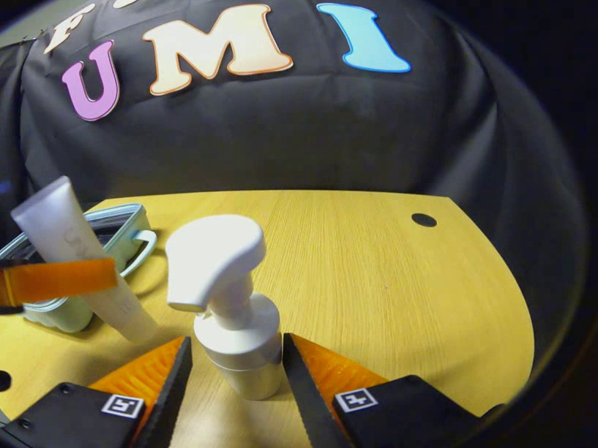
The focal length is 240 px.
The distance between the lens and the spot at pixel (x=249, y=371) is eleven centimetres.
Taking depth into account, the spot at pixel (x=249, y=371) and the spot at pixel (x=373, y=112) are fifty-nine centimetres apart.
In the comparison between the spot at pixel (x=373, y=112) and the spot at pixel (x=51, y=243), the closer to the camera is the spot at pixel (x=51, y=243).
